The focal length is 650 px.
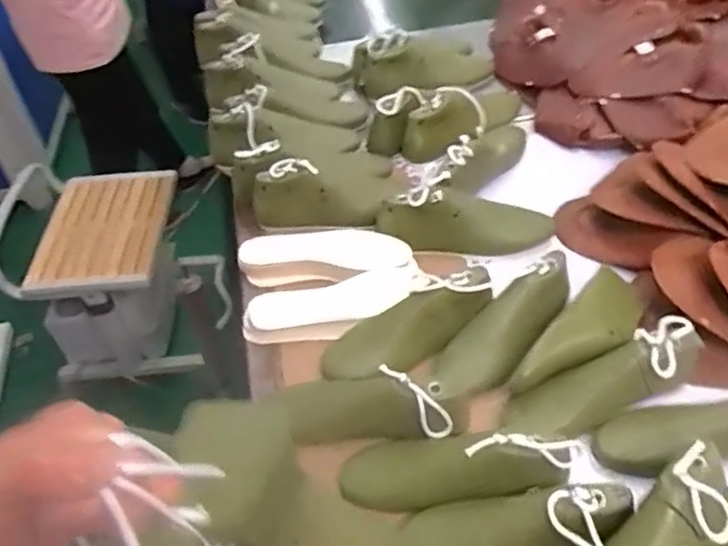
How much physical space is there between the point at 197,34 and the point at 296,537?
1197 millimetres

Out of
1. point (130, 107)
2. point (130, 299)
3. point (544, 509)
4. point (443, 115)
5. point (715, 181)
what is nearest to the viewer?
point (544, 509)

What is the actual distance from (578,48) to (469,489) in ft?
2.874

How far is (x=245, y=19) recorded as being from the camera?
1.327 meters

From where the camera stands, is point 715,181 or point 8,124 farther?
point 8,124

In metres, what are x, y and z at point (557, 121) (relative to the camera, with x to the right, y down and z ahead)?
(0.338, -0.265, 1.130)

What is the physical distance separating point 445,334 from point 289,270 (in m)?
0.242

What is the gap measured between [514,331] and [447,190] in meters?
0.236

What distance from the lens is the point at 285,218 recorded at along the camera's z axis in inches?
39.64

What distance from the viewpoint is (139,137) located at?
215.3 cm

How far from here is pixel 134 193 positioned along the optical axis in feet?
5.247

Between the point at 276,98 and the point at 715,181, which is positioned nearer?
the point at 715,181

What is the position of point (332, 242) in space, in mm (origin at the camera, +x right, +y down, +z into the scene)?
(-45, -44, 936)

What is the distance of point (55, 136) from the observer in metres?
2.019

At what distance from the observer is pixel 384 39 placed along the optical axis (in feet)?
3.986

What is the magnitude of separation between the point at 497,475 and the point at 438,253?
368mm

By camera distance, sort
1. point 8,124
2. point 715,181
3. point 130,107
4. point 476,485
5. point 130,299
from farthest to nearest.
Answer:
point 130,107
point 8,124
point 130,299
point 715,181
point 476,485

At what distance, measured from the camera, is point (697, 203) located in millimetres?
900

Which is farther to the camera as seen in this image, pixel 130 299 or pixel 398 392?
pixel 130 299

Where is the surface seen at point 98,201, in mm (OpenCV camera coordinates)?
(-645, -174, 1581)

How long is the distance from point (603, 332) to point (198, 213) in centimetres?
155.6

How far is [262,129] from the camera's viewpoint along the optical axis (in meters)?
1.081

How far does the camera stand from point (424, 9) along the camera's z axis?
1866 millimetres
